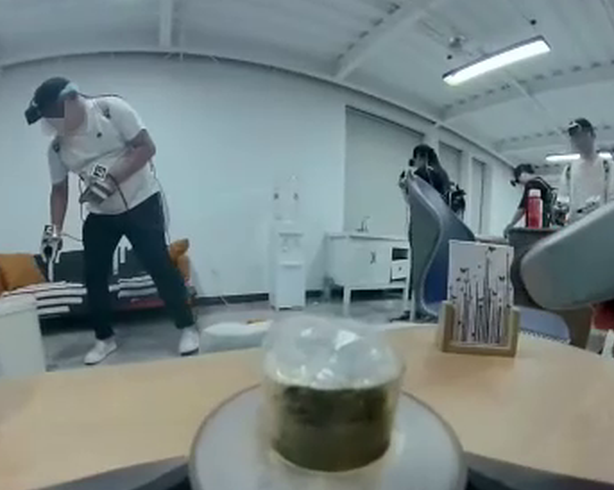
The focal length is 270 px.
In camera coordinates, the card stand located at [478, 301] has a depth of 0.31 m.
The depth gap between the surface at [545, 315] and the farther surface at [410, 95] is 3.18 m.
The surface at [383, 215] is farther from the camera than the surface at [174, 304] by 2.49 m.
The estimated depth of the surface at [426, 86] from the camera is 3.61 m.
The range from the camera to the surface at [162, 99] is 2.72 m.
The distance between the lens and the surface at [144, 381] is 0.22 m.
